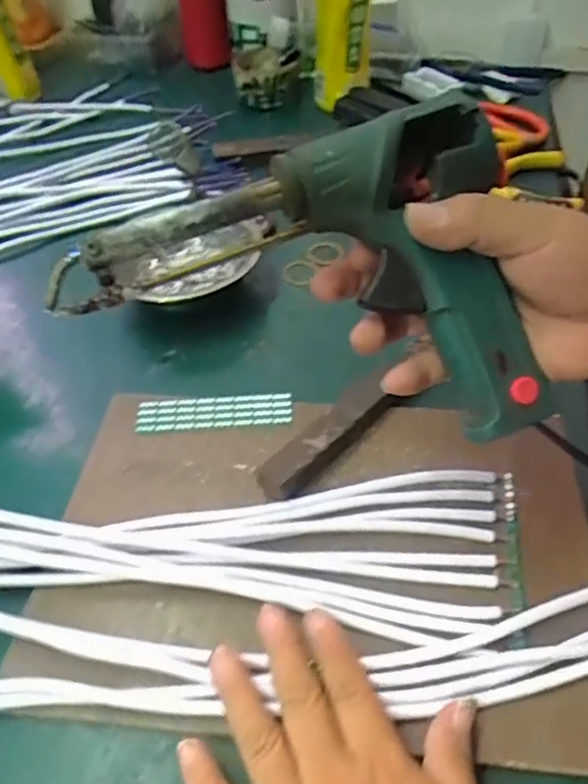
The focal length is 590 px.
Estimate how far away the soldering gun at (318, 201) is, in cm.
25.6
